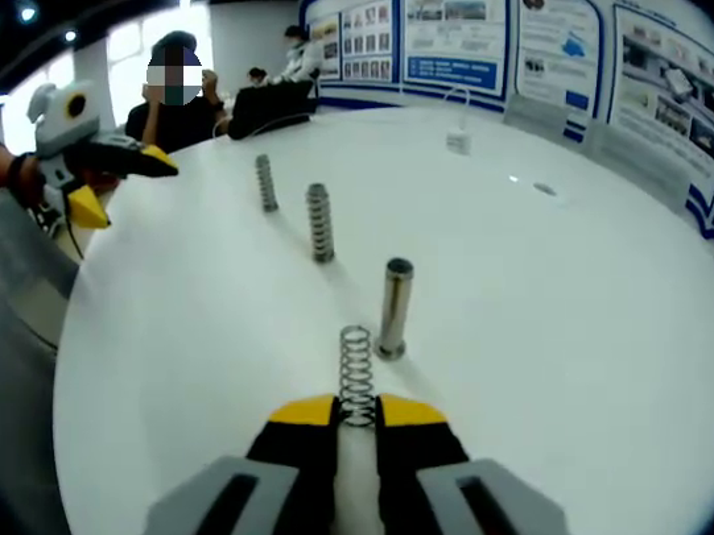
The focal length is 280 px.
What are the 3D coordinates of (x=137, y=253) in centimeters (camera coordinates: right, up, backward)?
(-22.2, 1.4, -21.7)

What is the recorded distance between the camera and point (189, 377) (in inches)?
4.91

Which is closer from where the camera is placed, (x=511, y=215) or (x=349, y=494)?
(x=349, y=494)

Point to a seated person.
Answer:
[176,90]

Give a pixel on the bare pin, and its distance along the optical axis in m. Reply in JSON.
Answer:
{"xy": [392, 307], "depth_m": 0.116}

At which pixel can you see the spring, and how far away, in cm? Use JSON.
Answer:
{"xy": [354, 372], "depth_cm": 13.1}

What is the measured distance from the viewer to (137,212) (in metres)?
0.292

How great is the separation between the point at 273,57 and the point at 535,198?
4.857m

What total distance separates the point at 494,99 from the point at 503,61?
353 millimetres

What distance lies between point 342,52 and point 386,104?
3.681ft

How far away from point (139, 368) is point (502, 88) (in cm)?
242.7

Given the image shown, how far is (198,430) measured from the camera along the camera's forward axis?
0.102 metres

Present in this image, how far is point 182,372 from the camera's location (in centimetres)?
12.7

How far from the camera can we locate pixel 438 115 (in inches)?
32.22

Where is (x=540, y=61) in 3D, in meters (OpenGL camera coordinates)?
(1.296, 1.457, -1.211)

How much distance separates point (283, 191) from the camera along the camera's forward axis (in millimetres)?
303

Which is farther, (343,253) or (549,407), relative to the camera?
(343,253)

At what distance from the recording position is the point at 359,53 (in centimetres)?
261.7

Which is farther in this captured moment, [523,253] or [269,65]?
[269,65]

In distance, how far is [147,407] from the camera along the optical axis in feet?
0.346
